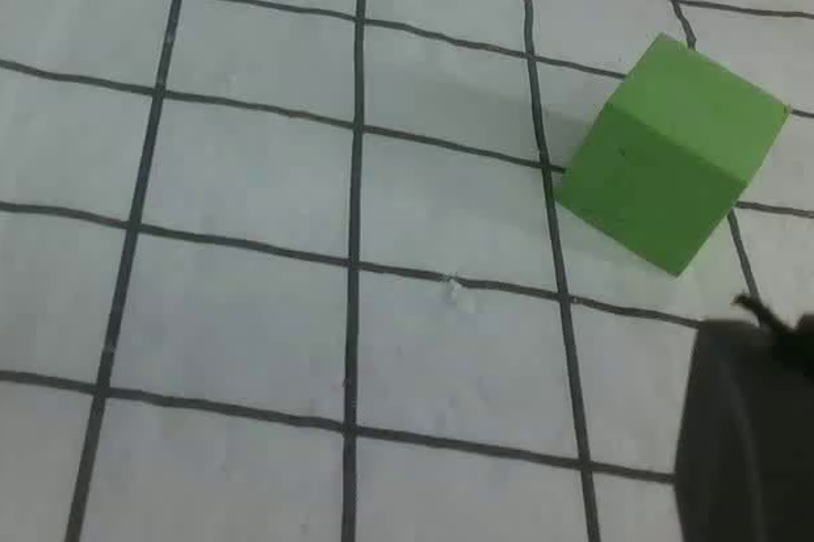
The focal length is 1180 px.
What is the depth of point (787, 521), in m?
0.085
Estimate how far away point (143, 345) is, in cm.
23.2
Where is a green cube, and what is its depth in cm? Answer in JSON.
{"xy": [670, 151], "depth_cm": 26.3}
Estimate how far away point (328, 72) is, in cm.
30.4
